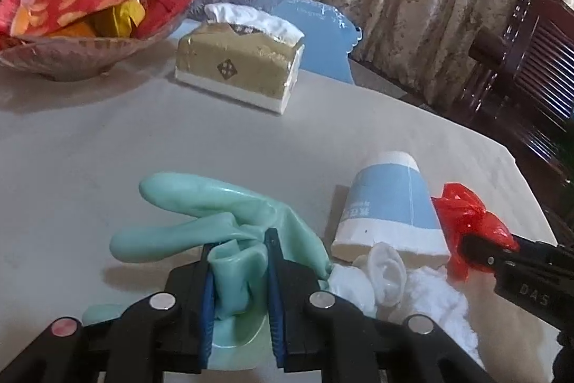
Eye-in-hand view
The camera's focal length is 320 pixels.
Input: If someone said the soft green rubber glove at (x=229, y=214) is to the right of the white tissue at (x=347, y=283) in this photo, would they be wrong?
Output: yes
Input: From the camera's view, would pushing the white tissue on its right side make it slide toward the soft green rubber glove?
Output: yes
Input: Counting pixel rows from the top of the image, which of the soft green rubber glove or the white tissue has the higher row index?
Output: the white tissue
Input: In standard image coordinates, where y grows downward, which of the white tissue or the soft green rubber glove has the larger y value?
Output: the white tissue
